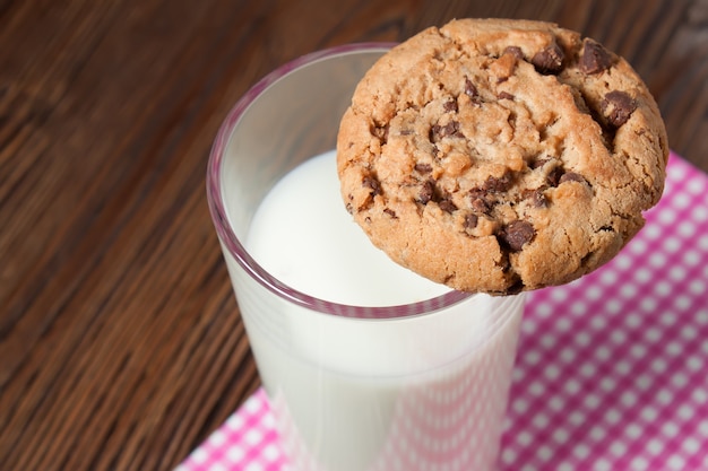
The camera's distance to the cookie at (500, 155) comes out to 37.0 centimeters.
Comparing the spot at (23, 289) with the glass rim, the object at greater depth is the spot at (23, 289).
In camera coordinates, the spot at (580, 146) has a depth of 36.8 centimeters.
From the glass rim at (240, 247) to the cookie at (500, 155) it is 6.8 centimeters.
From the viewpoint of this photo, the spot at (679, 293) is 52.4 centimeters away.
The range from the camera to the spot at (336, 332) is 39.6 centimeters.
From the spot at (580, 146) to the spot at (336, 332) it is 7.3 centimeters.
